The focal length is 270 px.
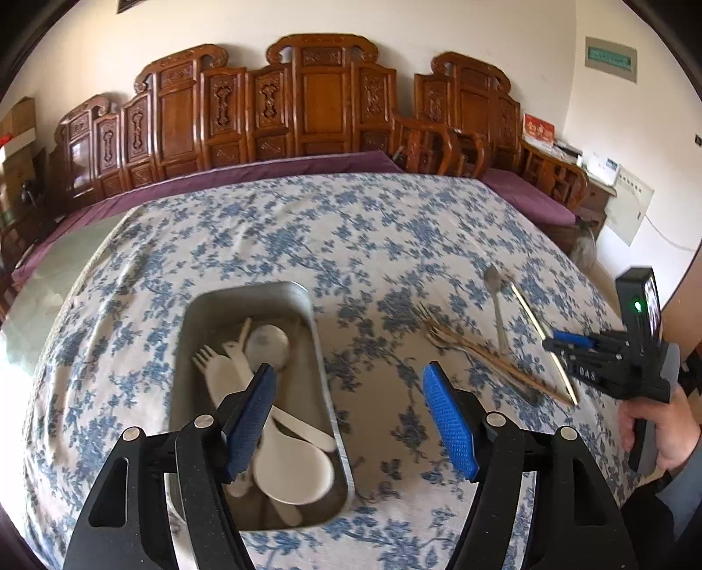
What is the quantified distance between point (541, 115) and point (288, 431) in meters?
2.04

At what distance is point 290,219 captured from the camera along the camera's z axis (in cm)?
44.5

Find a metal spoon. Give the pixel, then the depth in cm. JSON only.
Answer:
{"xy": [498, 307], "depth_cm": 31.7}

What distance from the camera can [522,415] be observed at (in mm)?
211

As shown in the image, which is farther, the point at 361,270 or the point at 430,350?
the point at 361,270

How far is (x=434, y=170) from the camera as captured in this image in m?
0.84

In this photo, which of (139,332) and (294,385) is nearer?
(294,385)

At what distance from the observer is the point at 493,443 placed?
6.3 centimetres

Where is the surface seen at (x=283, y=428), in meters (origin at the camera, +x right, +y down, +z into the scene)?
(-0.055, 0.106, 0.196)

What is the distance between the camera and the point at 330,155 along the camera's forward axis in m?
1.09

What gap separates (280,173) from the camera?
92.2 centimetres

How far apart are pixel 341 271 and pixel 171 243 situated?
12.27 inches

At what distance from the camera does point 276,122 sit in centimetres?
100.0

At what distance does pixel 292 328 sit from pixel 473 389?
194 millimetres

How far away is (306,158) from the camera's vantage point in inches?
41.60

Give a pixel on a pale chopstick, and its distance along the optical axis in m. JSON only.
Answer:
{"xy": [539, 333], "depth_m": 0.285}

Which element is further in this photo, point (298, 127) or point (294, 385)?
point (298, 127)

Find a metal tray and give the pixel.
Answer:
(327, 394)

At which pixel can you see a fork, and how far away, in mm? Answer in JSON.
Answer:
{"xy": [214, 368], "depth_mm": 206}

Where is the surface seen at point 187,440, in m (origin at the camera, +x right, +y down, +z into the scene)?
(-0.048, 0.042, 0.060)

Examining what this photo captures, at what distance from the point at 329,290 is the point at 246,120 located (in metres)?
1.11

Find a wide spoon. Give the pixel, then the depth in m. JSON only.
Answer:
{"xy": [291, 473], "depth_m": 0.161}

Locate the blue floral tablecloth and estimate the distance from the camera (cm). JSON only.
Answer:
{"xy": [351, 228], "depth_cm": 43.1}
